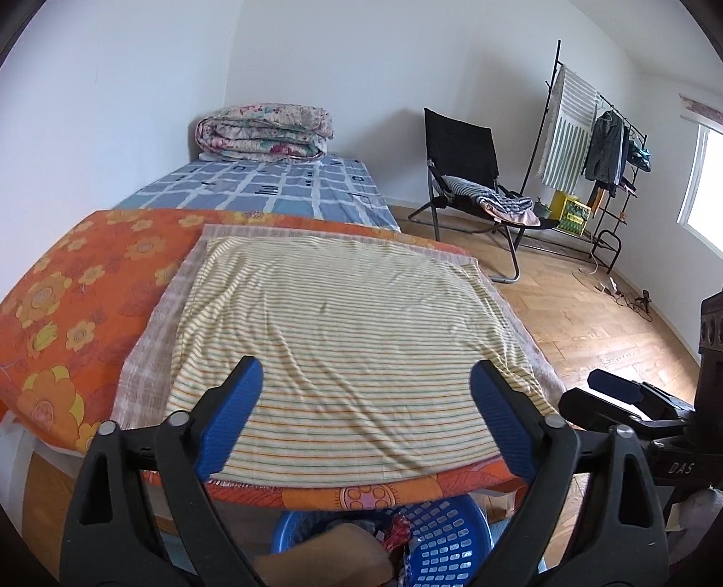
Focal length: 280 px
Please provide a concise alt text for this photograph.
A gripper faces a cloth spread out flat in a bright room with a bed, a chair and a clothes rack.
Is the folded quilt seen at x=266, y=132 nearer to the point the photo was taken from than the blue checked sheet seen at x=271, y=187? (Y/N)
N
Out of the striped cloth seen at x=344, y=343 and pixel x=482, y=454, which one is the farther away?
The striped cloth seen at x=344, y=343
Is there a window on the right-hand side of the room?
Yes, there is.
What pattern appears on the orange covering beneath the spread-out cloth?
The orange covering bears a floral pattern with yellow and orange flowers.
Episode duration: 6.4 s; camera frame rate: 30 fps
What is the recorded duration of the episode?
The recorded duration of the episode is 6.4 s.
